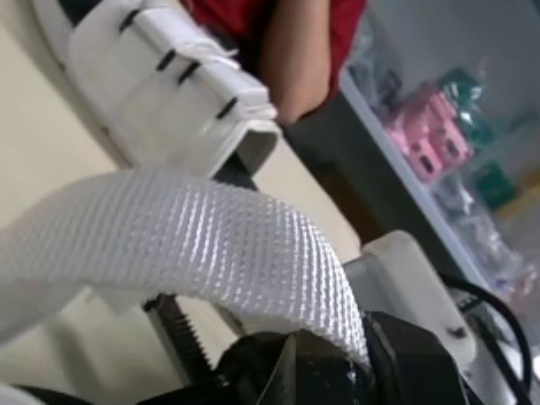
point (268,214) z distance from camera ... 8.1 centimeters
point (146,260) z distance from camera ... 7.0 centimeters
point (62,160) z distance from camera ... 33.2 centimeters
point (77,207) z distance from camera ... 7.5 centimeters
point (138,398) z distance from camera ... 27.5 centimeters
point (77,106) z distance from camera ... 37.1 centimeters
